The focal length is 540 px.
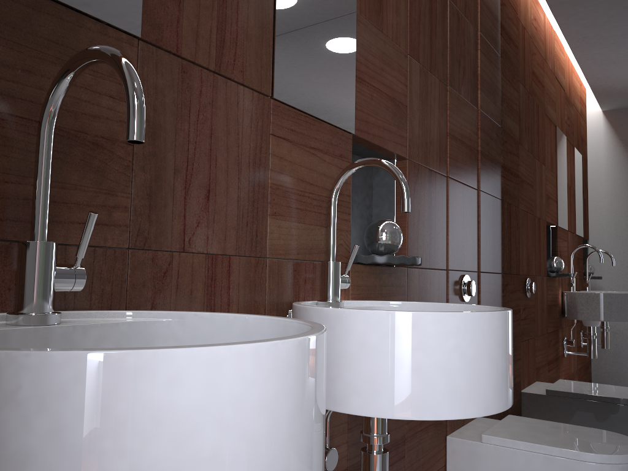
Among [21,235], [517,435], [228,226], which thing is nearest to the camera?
[21,235]

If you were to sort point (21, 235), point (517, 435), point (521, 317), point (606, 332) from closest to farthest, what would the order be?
point (21, 235) < point (517, 435) < point (606, 332) < point (521, 317)

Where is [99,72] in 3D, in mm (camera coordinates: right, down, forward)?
(-301, -229, 764)

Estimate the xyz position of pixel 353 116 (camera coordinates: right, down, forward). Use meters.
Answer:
(0.10, -0.29, 1.33)

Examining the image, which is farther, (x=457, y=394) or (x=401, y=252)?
(x=401, y=252)

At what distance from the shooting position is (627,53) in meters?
2.12

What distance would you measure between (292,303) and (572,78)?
1786mm

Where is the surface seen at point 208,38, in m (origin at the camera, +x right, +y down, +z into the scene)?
(-0.18, -0.34, 0.94)

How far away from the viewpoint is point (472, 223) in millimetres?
2043

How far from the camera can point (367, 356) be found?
0.86 metres

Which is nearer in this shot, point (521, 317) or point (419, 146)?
point (419, 146)

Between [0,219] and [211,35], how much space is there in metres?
0.48

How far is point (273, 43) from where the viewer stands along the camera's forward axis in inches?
42.9

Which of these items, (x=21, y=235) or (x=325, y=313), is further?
(x=325, y=313)

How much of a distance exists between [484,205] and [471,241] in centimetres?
20

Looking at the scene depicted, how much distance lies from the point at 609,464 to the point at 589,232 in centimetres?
94

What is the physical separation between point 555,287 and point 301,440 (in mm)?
2021

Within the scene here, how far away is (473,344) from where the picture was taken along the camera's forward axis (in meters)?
0.87

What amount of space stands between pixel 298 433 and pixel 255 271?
60 centimetres

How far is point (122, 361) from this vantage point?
35 centimetres

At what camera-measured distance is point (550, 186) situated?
224cm

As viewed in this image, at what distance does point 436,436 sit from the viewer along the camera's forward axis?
5.64 ft

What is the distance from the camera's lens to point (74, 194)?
73 centimetres
